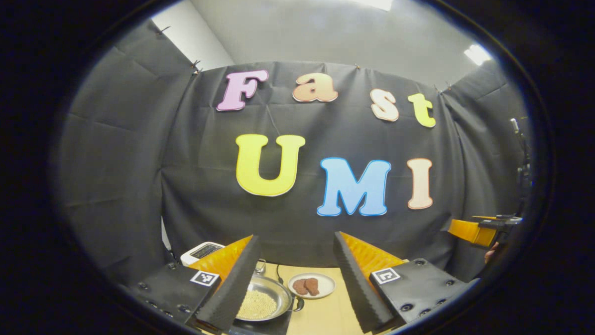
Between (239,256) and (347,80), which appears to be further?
(347,80)

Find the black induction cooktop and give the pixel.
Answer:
(265, 329)

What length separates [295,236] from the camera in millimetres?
713

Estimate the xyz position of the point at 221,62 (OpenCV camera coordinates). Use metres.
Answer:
(-1.015, -1.626, 1.511)

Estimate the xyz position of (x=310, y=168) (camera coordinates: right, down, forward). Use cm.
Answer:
(6.0, 0.7, 72.8)

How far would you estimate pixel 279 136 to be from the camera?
771mm

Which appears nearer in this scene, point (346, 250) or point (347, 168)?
point (346, 250)

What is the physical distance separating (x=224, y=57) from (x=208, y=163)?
2004 millimetres

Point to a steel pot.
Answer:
(268, 299)

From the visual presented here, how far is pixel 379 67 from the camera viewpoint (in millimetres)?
1545

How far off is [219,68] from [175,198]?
1.131 meters

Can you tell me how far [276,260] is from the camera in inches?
28.20

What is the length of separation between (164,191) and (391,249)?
1.416 metres

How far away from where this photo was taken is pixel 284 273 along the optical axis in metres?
0.631

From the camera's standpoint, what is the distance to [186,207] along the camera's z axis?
0.753m

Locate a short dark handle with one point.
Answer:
(299, 304)

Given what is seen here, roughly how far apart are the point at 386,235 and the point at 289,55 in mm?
2473

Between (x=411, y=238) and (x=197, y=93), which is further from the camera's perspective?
(x=197, y=93)

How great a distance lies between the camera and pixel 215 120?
80.7 cm

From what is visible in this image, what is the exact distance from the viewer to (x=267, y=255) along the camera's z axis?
0.721 metres
